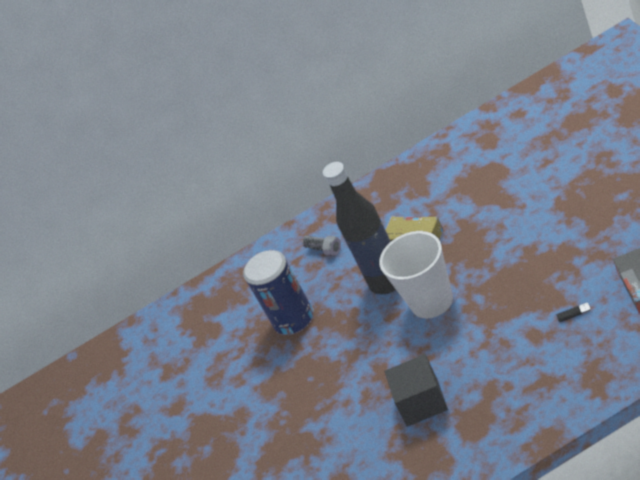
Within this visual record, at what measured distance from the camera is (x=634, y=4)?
3.202 meters

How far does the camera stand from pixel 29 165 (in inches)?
91.79

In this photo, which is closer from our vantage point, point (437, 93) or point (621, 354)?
point (621, 354)

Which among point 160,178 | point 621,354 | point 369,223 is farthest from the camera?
point 160,178

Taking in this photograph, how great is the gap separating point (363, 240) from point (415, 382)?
9.61 inches

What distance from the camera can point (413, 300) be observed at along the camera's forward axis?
204.1 centimetres

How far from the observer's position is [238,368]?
2141mm

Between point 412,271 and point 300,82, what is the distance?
503 millimetres

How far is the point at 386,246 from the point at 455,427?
309mm

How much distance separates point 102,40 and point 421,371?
75.9 centimetres

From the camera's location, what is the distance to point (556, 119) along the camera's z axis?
2.272 m

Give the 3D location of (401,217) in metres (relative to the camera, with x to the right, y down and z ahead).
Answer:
(0.124, -0.034, 2.198)

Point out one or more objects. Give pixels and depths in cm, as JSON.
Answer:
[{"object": "can", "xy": [278, 292], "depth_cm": 208.7}, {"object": "bolt", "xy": [323, 244], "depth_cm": 222.3}]

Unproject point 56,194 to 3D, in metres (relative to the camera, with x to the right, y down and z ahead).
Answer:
(-0.434, -0.075, 2.380)

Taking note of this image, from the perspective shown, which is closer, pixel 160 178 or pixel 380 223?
pixel 380 223

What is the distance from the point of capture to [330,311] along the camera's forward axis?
7.069 feet

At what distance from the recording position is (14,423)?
223.7 cm

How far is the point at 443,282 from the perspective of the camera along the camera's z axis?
2.036m
